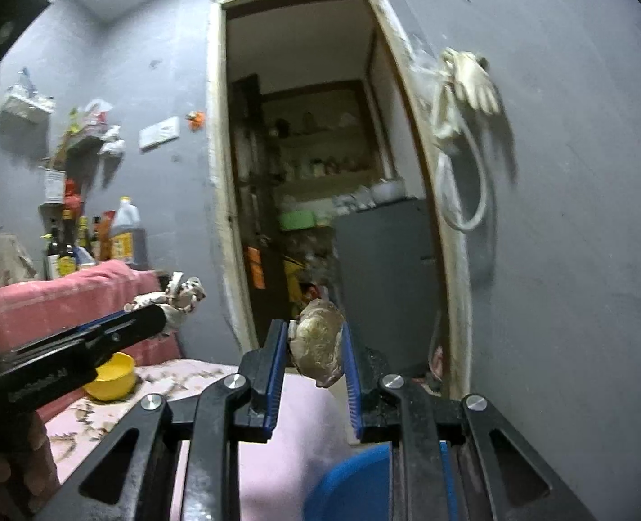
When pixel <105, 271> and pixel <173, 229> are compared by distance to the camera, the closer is pixel <105, 271>.
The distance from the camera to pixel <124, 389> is 38.5 cm.
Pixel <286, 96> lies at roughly 199.6 cm from the camera.
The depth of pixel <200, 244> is 81.8 cm.
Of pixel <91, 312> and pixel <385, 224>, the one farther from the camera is pixel <385, 224>.
